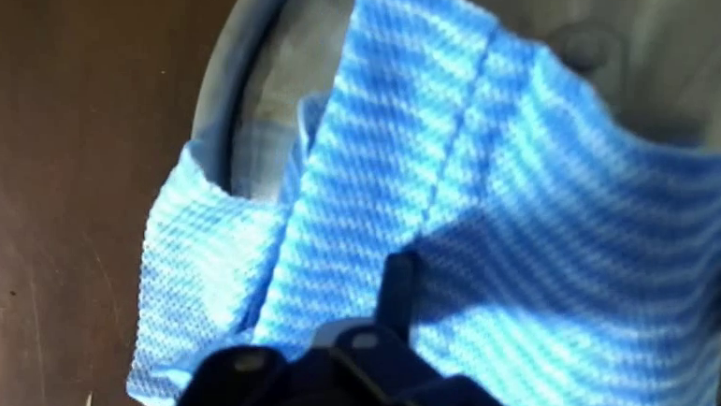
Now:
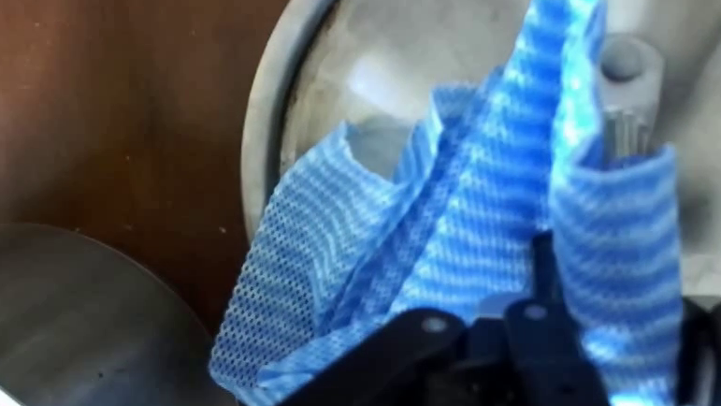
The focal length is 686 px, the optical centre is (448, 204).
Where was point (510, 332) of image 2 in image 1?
on the gripper
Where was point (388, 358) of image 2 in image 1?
on the gripper
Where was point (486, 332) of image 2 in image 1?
on the gripper
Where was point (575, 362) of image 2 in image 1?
on the gripper
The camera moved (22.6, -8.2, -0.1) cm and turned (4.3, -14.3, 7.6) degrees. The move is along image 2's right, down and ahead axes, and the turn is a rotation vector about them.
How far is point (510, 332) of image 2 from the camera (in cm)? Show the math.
Match in image 1: it moves with the camera, so can't triangulate
Depth by eye: about 12.3 cm
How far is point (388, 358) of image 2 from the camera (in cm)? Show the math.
Match in image 1: it moves with the camera, so can't triangulate
Depth by eye: about 11.2 cm
